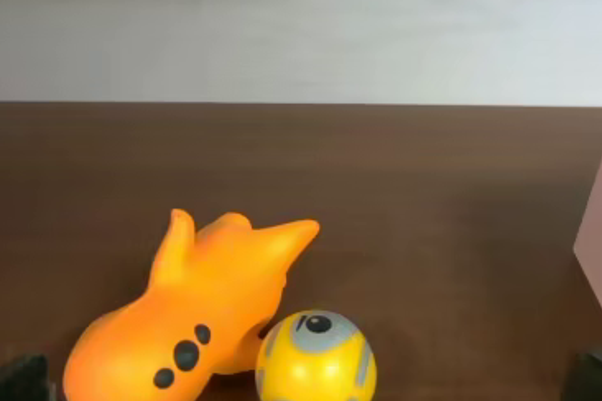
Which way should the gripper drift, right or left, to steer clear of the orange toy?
right
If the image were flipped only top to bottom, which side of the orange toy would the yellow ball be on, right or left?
right
